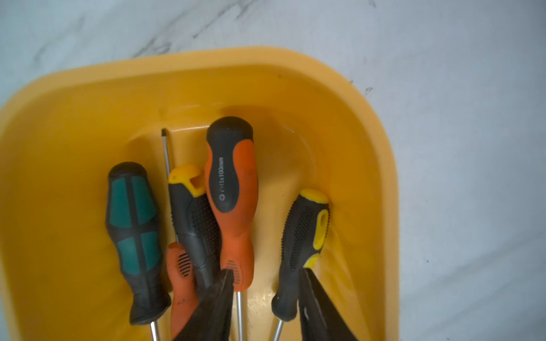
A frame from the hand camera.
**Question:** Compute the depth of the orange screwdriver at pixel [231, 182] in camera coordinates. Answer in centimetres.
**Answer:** Its depth is about 10cm.

